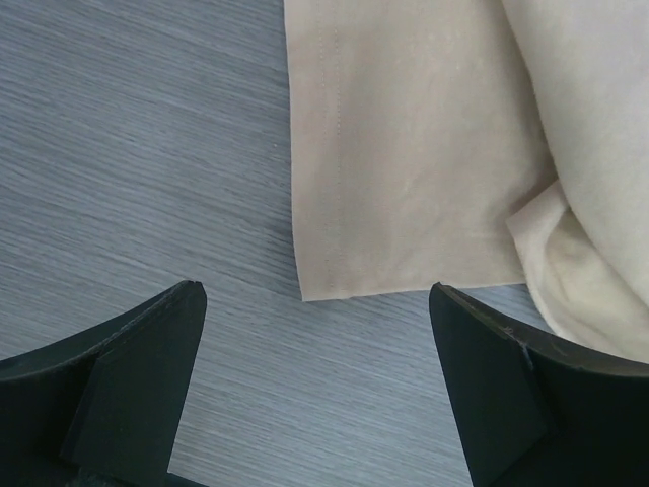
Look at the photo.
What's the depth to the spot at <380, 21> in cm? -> Around 17.1 centimetres.
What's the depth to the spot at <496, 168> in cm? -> Around 18.0 centimetres.
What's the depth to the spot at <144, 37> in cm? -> Around 17.9 centimetres.
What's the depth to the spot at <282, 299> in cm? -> Around 20.2 centimetres.
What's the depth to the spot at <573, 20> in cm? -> Around 15.6 centimetres.
